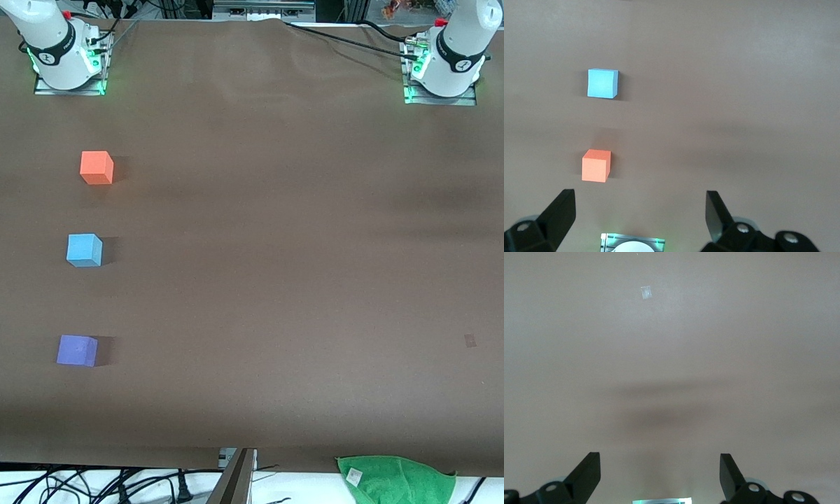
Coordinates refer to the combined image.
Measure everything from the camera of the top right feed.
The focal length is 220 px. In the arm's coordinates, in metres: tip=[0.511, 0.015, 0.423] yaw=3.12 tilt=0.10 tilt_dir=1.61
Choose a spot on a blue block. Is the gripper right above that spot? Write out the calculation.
Blue block: at (603, 83)
Going straight down, the gripper lands at: (650, 102)
Gap right in the image: about -0.105 m
Gap up in the image: about 0.055 m
Image right, in the arm's axes = (cos(yaw), sin(yaw)) = (cos(3.12), sin(3.12)) = (-1.000, 0.022)
Image up, in the arm's axes = (-sin(yaw), cos(yaw)) = (-0.022, -1.000)
Move = gap right * image right + gap up * image up = -0.105 * (-1.000, 0.022) + 0.055 * (-0.022, -1.000) = (0.104, -0.057) m
New position = tip + move = (0.511, 0.015) + (0.104, -0.057) = (0.615, -0.042) m
Distance to move = sqrt(0.104^2 + (-0.057)^2) = 0.119 m
Lined up (within 0.02 m)? 0.119 >= 0.02, so no
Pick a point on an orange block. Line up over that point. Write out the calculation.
Orange block: at (596, 165)
Going straight down, the gripper lands at: (650, 102)
Gap right in the image: about -0.138 m
Gap up in the image: about -0.150 m
Image right, in the arm's axes = (cos(yaw), sin(yaw)) = (cos(3.12), sin(3.12)) = (-1.000, 0.022)
Image up, in the arm's axes = (-sin(yaw), cos(yaw)) = (-0.022, -1.000)
Move = gap right * image right + gap up * image up = -0.138 * (-1.000, 0.022) + (-0.150) * (-0.022, -1.000) = (0.141, 0.147) m
New position = tip + move = (0.511, 0.015) + (0.141, 0.147) = (0.652, 0.162) m
Distance to move = sqrt(0.141^2 + 0.147^2) = 0.204 m
Lined up to begin with (within 0.02 m)? 0.204 >= 0.02, so no
